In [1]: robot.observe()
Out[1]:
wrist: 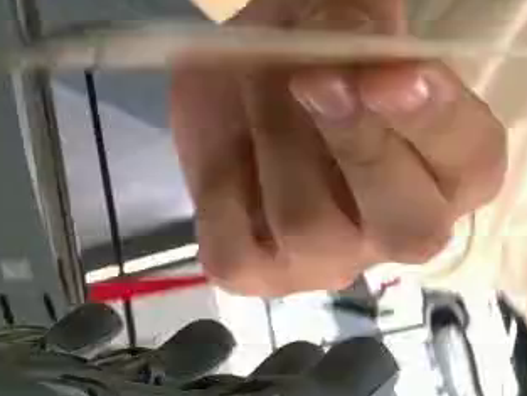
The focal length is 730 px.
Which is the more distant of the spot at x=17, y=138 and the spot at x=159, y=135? the spot at x=159, y=135
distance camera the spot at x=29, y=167 1.22m
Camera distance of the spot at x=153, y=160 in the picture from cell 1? 3.71m
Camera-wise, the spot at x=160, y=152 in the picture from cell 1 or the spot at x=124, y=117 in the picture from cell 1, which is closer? the spot at x=124, y=117 in the picture from cell 1
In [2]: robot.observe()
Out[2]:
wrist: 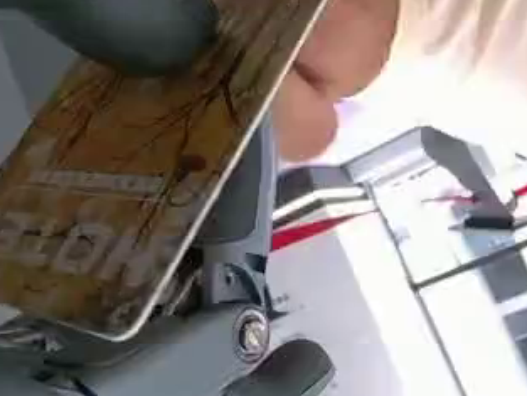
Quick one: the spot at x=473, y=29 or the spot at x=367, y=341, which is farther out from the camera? the spot at x=367, y=341
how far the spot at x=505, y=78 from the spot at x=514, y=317 4.89m
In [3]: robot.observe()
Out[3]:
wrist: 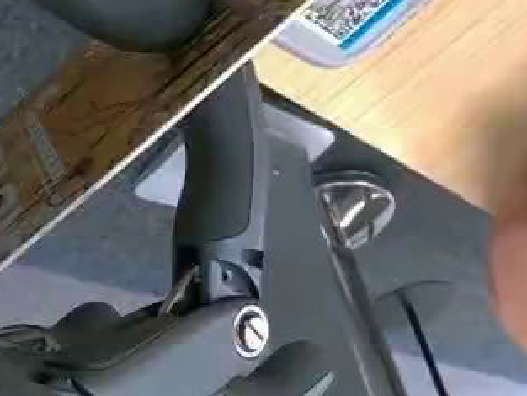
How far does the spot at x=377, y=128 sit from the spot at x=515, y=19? 0.06m
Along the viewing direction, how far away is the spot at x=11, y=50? 1.11m
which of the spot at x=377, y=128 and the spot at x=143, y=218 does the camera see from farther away the spot at x=143, y=218
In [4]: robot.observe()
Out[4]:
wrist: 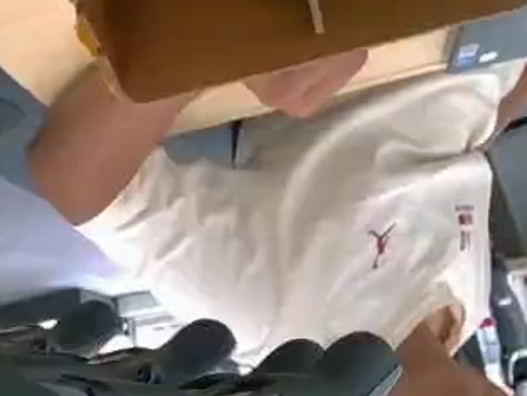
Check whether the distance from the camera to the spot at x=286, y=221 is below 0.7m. no
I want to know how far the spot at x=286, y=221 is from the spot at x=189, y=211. 0.12m
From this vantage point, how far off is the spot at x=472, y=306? 0.99m
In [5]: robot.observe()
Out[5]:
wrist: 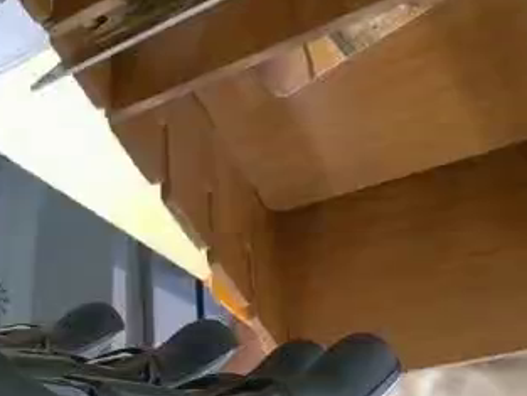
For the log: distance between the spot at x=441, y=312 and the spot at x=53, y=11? 0.14m
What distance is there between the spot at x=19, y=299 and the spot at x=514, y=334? 1.05m
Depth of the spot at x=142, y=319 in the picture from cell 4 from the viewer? 5.88m
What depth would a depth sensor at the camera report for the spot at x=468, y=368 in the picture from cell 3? 2.81m
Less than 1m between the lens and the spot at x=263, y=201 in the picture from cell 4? yes
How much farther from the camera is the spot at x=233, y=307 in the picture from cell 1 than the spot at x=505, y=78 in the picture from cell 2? 4.69m
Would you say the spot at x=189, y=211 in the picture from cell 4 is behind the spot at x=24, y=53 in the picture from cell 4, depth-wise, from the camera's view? yes
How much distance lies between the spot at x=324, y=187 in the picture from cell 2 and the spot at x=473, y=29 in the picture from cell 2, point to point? 4.75m
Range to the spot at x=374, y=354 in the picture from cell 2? 4.93m
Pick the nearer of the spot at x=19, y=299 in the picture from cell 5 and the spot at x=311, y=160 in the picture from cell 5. the spot at x=311, y=160 in the picture from cell 5
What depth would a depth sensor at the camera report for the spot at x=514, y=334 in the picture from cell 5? 0.21m
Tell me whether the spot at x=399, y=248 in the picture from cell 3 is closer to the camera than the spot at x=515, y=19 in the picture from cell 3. no
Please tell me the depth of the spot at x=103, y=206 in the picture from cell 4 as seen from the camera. 0.70m
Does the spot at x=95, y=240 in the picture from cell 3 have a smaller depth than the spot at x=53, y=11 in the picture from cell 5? no
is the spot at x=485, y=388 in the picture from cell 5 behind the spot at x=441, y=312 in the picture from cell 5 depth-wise yes
